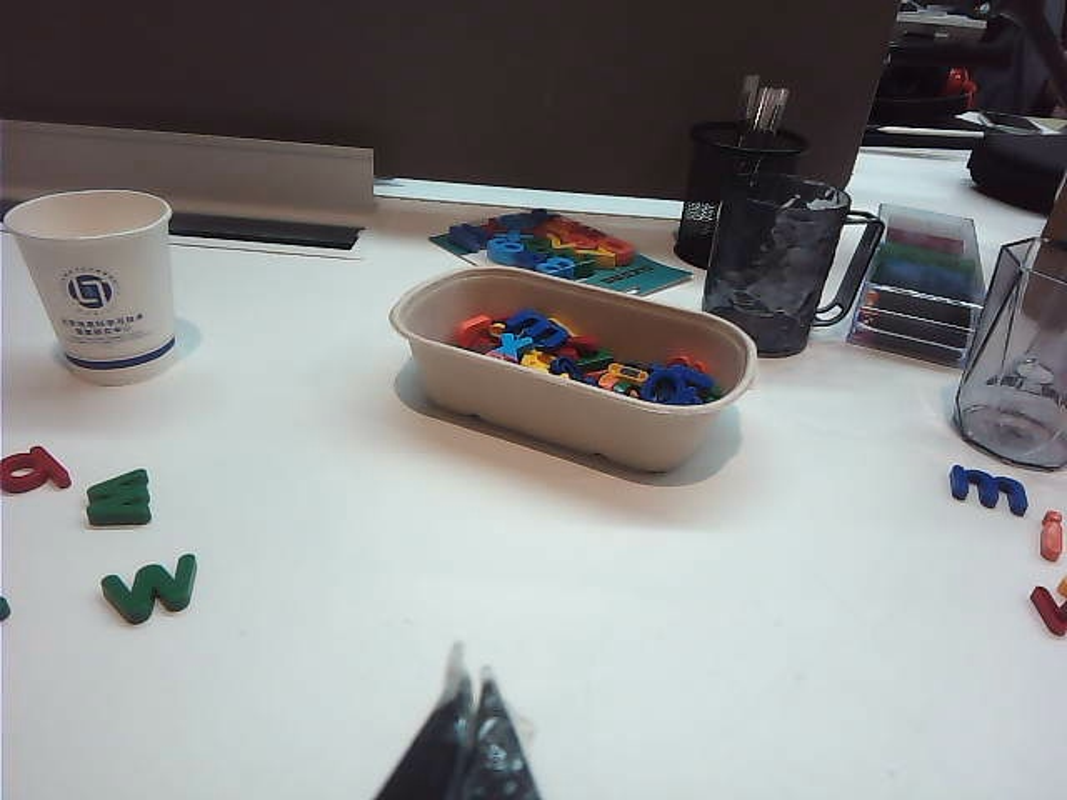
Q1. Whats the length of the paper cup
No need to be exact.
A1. 10 centimeters

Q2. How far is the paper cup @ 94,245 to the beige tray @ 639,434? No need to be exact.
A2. 27 centimeters

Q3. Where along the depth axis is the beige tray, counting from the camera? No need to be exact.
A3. 35 centimeters

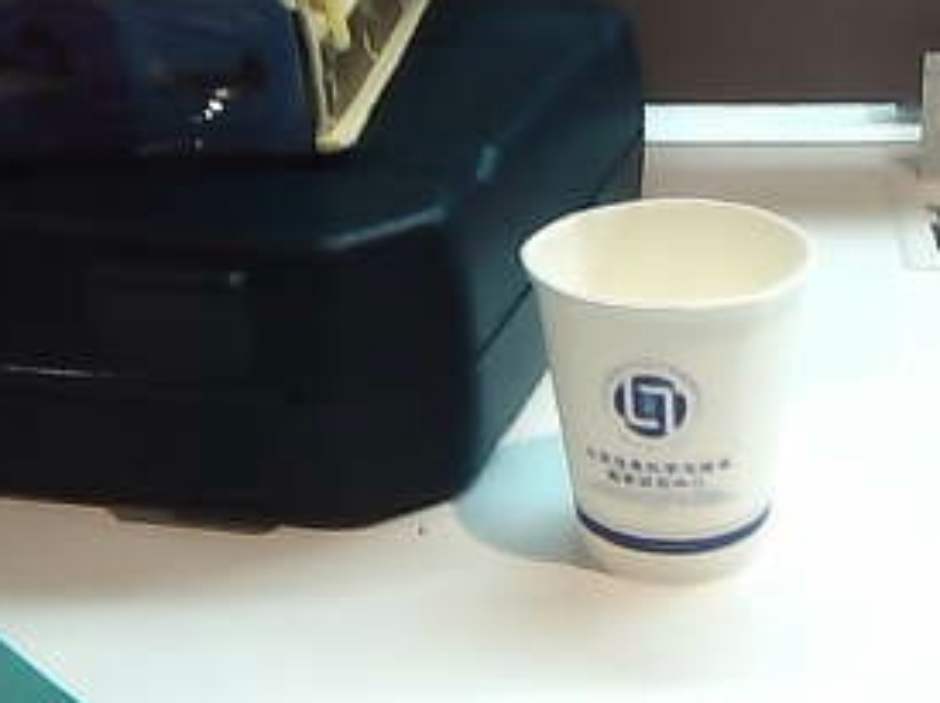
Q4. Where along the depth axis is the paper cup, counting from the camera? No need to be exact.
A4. 39 centimeters

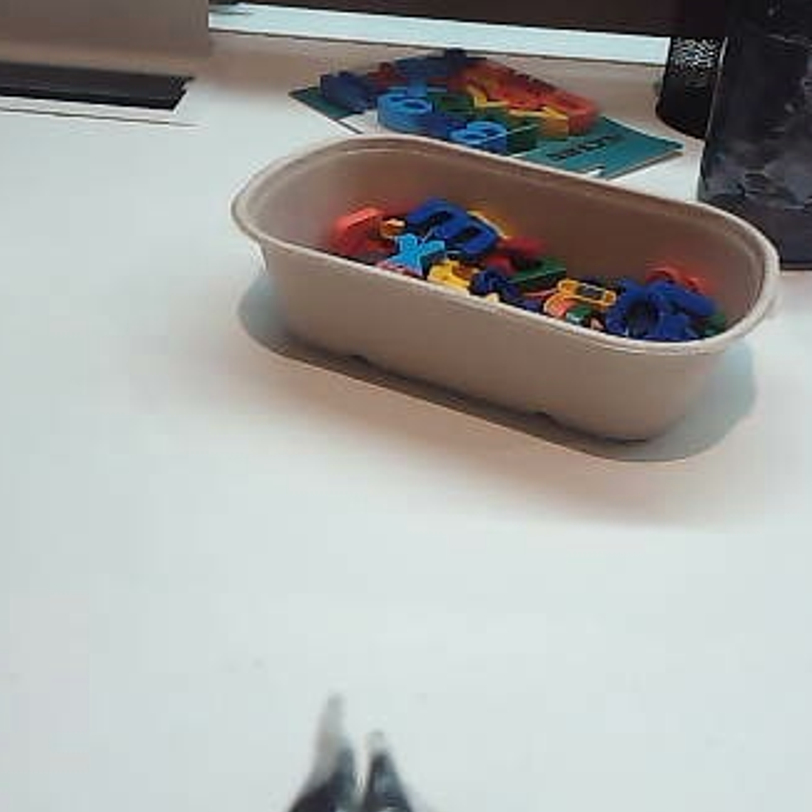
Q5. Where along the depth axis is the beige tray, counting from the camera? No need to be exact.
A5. 35 centimeters

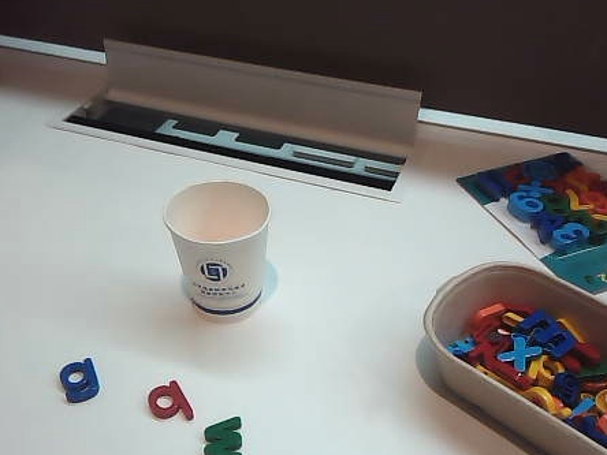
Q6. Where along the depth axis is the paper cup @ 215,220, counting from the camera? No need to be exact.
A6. 46 centimeters

